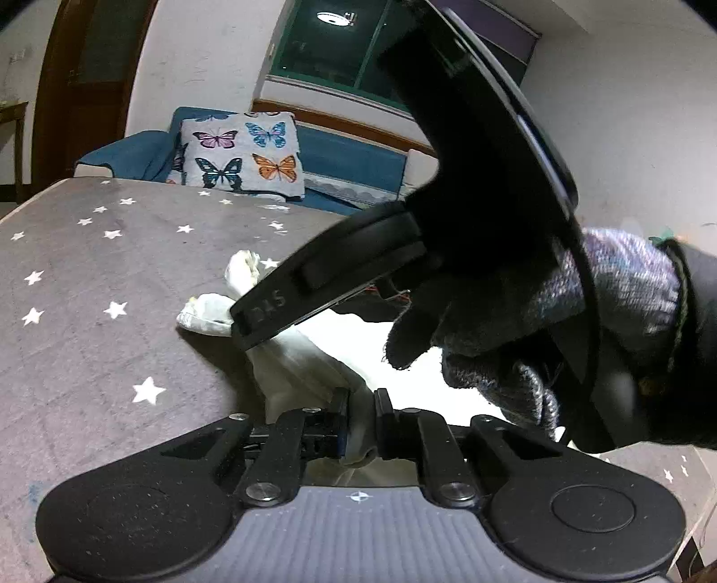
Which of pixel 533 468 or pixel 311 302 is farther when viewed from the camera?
pixel 311 302

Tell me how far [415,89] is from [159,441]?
225 mm

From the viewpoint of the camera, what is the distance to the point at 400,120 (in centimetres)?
229.3

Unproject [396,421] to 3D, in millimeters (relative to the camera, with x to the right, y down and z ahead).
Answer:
(12, 35, 107)

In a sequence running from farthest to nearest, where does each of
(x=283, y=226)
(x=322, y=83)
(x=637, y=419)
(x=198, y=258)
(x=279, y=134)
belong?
1. (x=322, y=83)
2. (x=279, y=134)
3. (x=283, y=226)
4. (x=198, y=258)
5. (x=637, y=419)

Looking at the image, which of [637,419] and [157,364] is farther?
[157,364]

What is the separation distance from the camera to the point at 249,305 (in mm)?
124

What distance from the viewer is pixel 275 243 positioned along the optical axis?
43.4cm

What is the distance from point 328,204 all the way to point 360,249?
67.39 inches

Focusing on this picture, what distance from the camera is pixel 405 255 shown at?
4.11 inches

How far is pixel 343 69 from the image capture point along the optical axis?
6.883 ft

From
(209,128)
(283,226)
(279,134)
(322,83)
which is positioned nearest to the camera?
(283,226)

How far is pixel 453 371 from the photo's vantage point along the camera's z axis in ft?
0.42

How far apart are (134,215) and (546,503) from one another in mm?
517

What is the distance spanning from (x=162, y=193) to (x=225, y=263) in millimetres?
261

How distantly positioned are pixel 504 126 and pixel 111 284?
342 mm

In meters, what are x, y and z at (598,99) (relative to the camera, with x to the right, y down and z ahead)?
(1.665, -1.521, 1.531)

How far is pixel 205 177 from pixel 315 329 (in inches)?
52.03

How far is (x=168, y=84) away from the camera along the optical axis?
1.36m

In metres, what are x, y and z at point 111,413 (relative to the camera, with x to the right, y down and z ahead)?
(-0.167, 0.065, 0.169)

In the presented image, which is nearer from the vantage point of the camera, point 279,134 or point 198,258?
point 198,258

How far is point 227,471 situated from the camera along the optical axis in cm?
7.0

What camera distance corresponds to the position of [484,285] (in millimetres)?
114
